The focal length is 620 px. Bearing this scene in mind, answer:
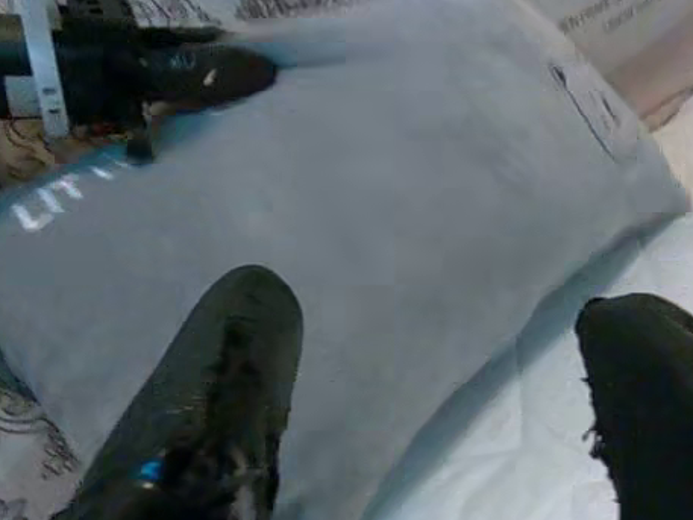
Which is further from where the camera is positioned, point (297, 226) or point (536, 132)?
point (536, 132)

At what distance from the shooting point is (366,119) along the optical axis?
0.316m

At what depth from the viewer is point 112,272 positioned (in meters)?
0.281

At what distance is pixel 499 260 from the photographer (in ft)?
1.061

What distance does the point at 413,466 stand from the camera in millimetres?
320

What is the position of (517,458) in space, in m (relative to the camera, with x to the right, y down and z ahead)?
(0.086, 0.100, 0.303)

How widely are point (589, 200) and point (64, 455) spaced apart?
1.062 feet

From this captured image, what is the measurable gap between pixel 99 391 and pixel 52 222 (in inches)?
3.23

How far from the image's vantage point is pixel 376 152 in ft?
1.012

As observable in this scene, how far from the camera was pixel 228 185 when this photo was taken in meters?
0.294

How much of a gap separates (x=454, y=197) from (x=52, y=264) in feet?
0.628

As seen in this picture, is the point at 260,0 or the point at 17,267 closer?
the point at 17,267

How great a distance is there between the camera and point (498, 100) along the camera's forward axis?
33.8cm

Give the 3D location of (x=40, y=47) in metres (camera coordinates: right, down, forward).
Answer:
(-0.133, -0.093, 0.278)

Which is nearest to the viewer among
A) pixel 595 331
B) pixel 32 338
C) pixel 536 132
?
pixel 595 331

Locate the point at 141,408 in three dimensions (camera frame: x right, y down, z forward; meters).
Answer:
(-0.022, 0.016, 0.068)

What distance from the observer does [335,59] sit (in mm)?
335

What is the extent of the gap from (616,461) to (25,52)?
292mm

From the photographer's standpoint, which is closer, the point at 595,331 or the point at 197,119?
the point at 595,331

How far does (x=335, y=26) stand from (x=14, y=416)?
0.266m

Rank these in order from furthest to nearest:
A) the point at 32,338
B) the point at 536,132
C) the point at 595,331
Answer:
the point at 536,132 → the point at 32,338 → the point at 595,331

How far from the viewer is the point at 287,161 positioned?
0.301 meters

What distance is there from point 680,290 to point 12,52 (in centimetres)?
37.8
